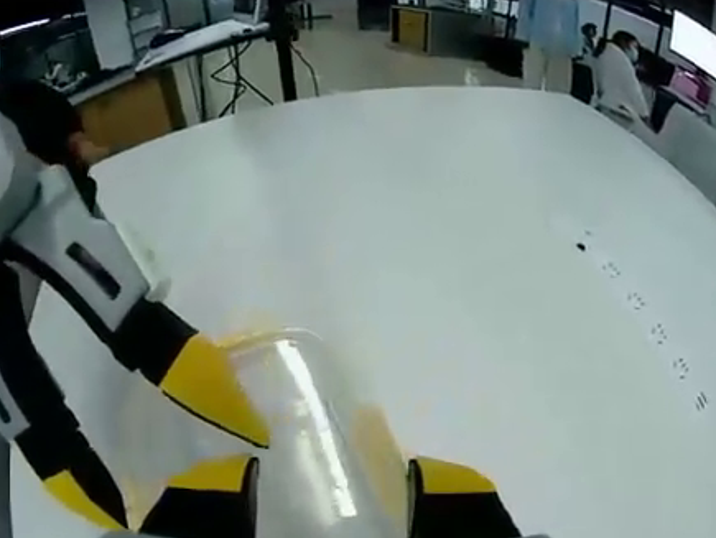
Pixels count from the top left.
Operator: How much distance separates the camera from the point at (443, 106)?
A. 57 centimetres
B. 17 centimetres
C. 31 centimetres
D. 103 centimetres
Robot: A
Operator: I'd like the distance from the camera to the container @ (310, 413).
A. 35 centimetres
B. 20 centimetres
C. 106 centimetres
D. 60 centimetres
Robot: B
Operator: Need the closer of the point at (168, 354) and the point at (458, 28) to the camera.
A. the point at (458, 28)
B. the point at (168, 354)
Robot: B
Operator: Depth estimate for the point at (548, 458), please.
A. 17 centimetres
B. 29 centimetres
Robot: A
Operator: Tell me the distance from the camera to the point at (481, 336).
A. 41 centimetres
B. 24 centimetres
C. 14 centimetres
Robot: B
Operator: Is the separation between the point at (183, 186) and the camera under 65 centimetres?
A. No
B. Yes
Robot: B
Operator: What's the depth of the point at (476, 125) in this frame?
A. 51 centimetres
B. 83 centimetres
Robot: A
